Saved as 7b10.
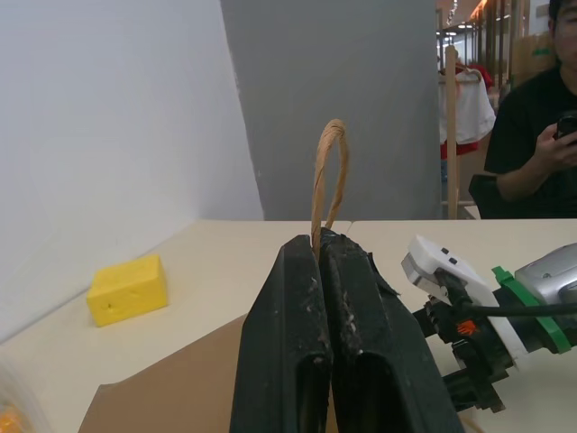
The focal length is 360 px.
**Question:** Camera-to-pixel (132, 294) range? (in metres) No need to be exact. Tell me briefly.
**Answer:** Somewhere near 0.50 m.

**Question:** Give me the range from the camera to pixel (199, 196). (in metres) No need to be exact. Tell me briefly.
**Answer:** It's roughly 0.86 m from the lens.

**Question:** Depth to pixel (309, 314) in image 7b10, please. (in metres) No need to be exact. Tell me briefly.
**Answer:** I'd say 0.06 m.

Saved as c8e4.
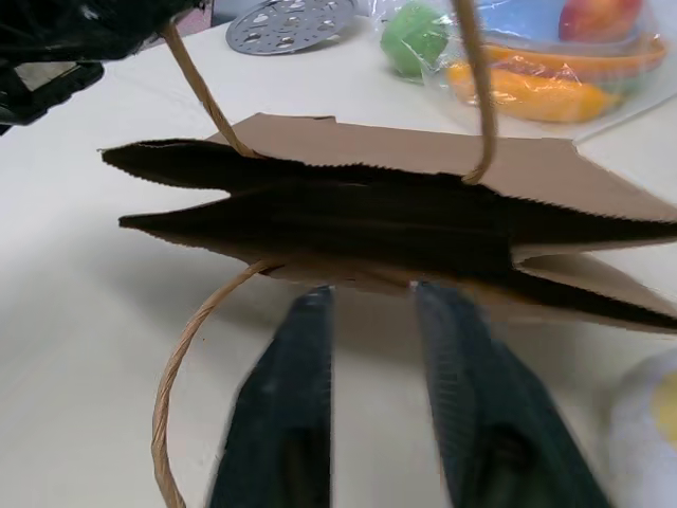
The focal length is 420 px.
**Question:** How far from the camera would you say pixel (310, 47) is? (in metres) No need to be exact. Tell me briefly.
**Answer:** Roughly 0.58 m.

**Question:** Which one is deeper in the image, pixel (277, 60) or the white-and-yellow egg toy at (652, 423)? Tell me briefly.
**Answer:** Farther: pixel (277, 60)

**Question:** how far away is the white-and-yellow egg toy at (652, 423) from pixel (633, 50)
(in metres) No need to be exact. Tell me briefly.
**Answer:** I get 0.38 m.

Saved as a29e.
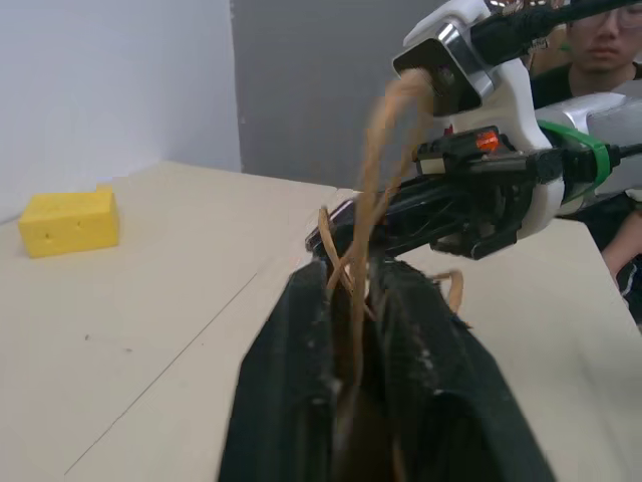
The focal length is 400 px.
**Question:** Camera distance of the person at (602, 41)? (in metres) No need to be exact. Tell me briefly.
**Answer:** Maybe 0.80 m.

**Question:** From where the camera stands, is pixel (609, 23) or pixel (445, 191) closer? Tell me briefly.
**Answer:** Looks like pixel (445, 191).

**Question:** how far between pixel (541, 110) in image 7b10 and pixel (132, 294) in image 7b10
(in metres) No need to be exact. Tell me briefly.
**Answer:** About 1.01 m, straight-line.

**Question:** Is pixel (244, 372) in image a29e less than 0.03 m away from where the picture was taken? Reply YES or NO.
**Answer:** NO.

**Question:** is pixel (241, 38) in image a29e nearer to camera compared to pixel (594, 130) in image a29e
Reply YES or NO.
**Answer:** NO.

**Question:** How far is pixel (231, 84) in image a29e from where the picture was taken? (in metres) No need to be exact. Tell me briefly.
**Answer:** 0.97 m, roughly.

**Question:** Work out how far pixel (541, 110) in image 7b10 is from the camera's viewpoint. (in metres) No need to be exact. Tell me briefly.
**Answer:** Approximately 0.88 m.

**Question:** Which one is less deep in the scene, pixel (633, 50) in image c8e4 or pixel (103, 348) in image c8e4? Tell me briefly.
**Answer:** Pixel (103, 348) in image c8e4 is in front.

